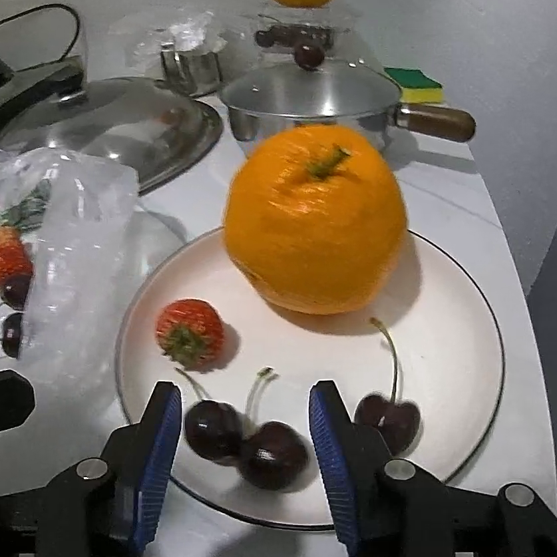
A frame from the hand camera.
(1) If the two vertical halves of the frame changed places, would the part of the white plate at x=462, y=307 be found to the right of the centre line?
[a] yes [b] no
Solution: b
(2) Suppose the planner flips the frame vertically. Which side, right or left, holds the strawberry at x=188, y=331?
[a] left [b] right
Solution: a
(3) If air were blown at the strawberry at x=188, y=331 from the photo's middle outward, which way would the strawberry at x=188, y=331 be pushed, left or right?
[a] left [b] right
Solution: a
